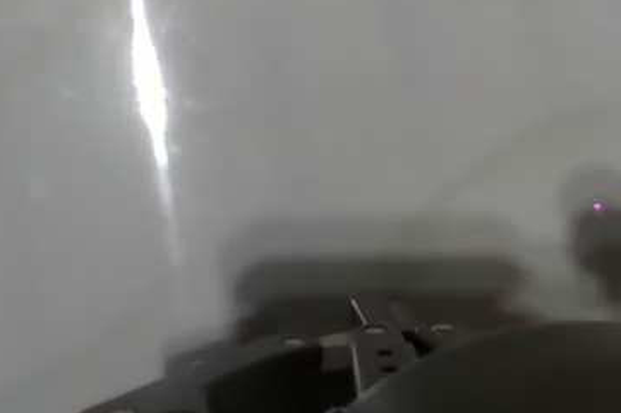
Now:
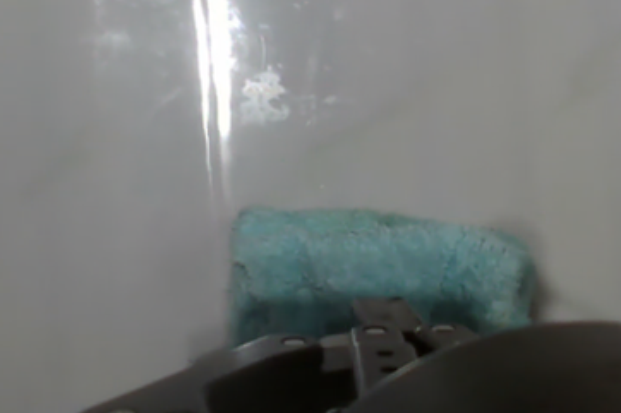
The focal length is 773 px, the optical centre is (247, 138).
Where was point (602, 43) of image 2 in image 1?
[429, 204]
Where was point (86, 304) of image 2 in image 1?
out of view
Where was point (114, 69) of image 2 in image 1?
out of view
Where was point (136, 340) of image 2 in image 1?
out of view
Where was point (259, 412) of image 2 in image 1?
on the gripper
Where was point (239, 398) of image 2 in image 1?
on the gripper
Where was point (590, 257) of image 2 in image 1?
out of view
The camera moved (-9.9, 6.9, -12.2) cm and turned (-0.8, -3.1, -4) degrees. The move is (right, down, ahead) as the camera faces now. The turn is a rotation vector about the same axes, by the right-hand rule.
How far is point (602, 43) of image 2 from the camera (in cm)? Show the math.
Match in image 1: (429, 204)
Lens distortion: small
With the camera's turn undone = (429, 204) rotated by (0.8, 3.1, 4) degrees = (469, 208)
Disparity in y = 208 - 43 = 165 px
Pixels from centre = 208 - 138 = 70 px
Depth = (focal length * move down - pixels from centre * move ahead) / disparity = (773 * 6.9 - 70 * (-12.2)) / 165 = (5333.7 - (-854)) / 165 = 6187.7 / 165 = 37.5 cm
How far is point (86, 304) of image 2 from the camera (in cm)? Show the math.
Match in image 1: out of view, so can't triangulate
Depth by eye ≈ 36.6 cm
